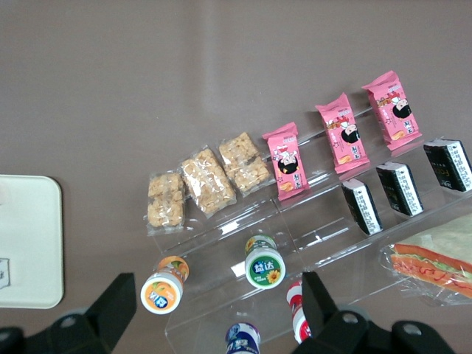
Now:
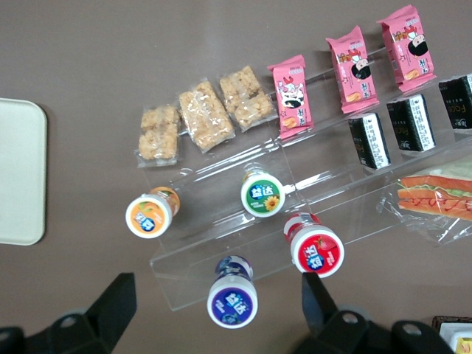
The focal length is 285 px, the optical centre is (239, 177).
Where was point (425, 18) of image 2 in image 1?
[408, 75]
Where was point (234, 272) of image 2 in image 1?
[242, 346]
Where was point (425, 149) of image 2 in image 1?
[413, 214]
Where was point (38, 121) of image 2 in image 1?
[53, 193]
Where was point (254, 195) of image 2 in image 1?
[256, 270]
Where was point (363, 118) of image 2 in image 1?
[353, 190]
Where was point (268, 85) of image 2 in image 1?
[265, 147]
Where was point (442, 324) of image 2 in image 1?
out of view
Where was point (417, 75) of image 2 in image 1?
[403, 135]
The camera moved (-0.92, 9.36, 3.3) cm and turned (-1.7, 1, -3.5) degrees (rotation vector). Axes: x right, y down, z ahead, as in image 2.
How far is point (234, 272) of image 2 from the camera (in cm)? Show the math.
Same point in image 1: (242, 346)
Lens distortion: small
With the camera's turn undone = (242, 346) rotated by (1.7, -1, 3.5) degrees = (227, 335)
Parallax in y = 335 - 272 = 63 px
Pixels from centre = 335 - 177 = 158 px
Depth = (focal length * move down - pixels from centre * move ahead) / parallax = (285 * 9.36 - 158 * 3.3) / 63 = (2667.6 - 521.4) / 63 = 2146.2 / 63 = 34.1 cm
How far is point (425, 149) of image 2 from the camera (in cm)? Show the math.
Same point in image 1: (413, 214)
Lens distortion: small
With the camera's turn undone = (413, 214) rotated by (1.7, -1, 3.5) degrees = (403, 215)
Parallax in y = 215 - 149 = 66 px
Pixels from centre = 215 - 177 = 38 px
Depth = (focal length * move down - pixels from centre * move ahead) / parallax = (285 * 9.36 - 38 * 3.3) / 66 = (2667.6 - 125.4) / 66 = 2542.2 / 66 = 38.5 cm
